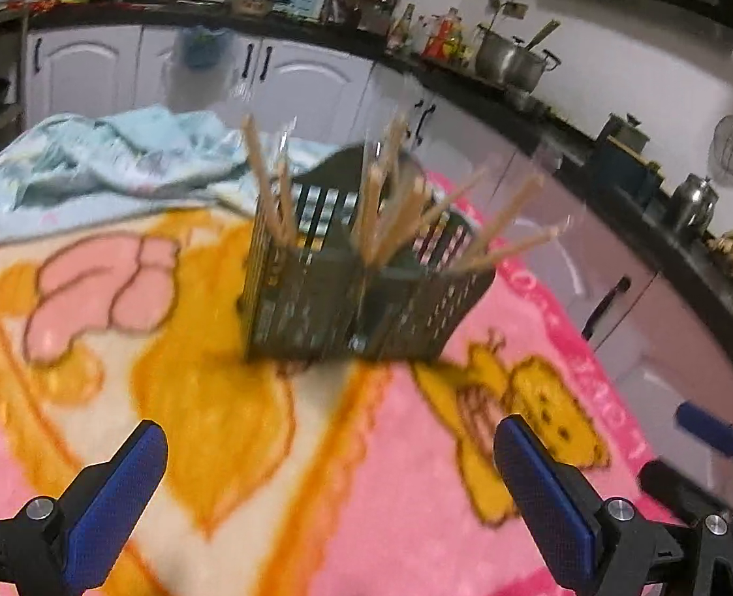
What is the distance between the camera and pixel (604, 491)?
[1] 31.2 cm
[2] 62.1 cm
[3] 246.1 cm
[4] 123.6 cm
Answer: [1] 31.2 cm
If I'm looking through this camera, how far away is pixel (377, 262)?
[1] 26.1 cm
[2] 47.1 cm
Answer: [1] 26.1 cm
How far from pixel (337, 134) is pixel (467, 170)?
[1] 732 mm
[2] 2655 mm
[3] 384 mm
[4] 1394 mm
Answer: [1] 732 mm
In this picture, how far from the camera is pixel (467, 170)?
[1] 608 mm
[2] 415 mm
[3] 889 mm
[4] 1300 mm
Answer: [3] 889 mm
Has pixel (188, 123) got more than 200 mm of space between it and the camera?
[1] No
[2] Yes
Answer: [2] Yes
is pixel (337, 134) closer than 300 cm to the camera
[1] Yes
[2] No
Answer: [1] Yes
